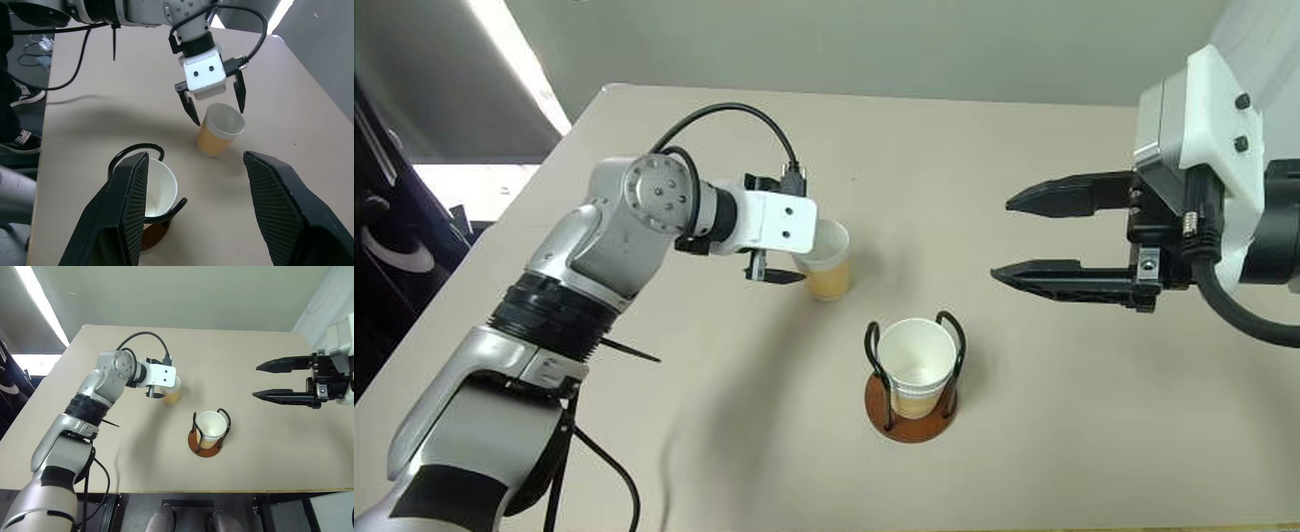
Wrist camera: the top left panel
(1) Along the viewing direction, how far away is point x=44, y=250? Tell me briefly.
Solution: 10.6 in from the camera.
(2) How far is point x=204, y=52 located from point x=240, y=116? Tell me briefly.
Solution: Somewhere around 5.7 in.
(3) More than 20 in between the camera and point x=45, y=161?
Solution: no
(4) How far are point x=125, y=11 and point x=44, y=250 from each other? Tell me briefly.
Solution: I'd say 12.6 in.
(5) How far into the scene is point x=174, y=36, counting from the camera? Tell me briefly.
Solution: Approximately 11.7 in.
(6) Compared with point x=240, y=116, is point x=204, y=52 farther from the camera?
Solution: no
